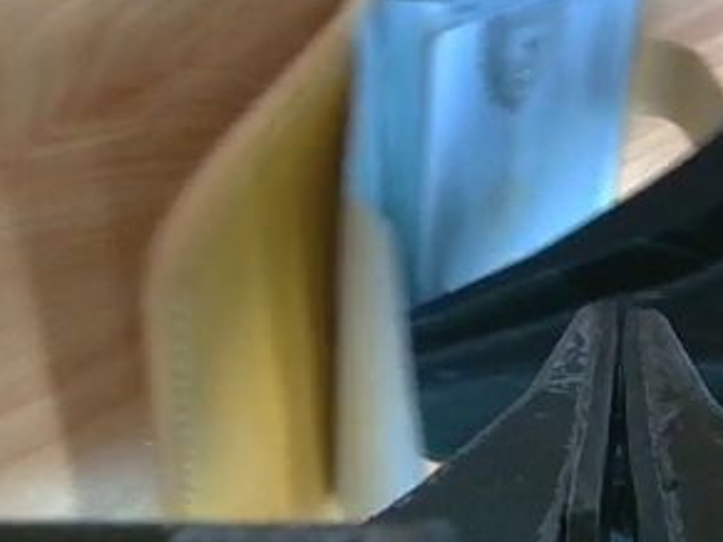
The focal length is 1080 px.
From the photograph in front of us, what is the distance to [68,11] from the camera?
0.151 meters

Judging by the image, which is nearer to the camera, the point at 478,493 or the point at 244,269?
the point at 478,493

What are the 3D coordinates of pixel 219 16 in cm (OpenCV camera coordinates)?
(-2.0, -3.8, 16.7)

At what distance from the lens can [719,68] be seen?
11.32 inches

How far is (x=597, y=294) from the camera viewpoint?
0.184 metres

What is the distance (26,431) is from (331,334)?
0.165 ft

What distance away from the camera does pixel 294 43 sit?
0.179 metres

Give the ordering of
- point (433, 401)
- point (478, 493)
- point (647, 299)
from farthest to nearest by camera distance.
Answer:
1. point (433, 401)
2. point (647, 299)
3. point (478, 493)

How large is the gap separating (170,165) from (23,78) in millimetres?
29

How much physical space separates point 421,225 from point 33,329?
64mm

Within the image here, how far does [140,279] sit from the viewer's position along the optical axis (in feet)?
0.599

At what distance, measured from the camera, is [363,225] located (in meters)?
0.192

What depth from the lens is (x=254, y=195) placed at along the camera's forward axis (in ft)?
0.582

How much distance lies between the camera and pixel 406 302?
202 mm

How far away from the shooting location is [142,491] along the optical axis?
0.681 ft

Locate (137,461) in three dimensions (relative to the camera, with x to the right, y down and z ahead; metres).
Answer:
(-0.037, 0.033, 0.203)

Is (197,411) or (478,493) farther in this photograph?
(197,411)

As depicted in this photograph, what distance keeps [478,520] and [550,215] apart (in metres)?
0.157

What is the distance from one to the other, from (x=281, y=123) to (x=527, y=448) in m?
0.096

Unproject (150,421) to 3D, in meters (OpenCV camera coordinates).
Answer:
(-0.034, 0.025, 0.200)

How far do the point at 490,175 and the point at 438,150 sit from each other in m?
0.019

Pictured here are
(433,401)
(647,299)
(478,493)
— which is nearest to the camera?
(478,493)
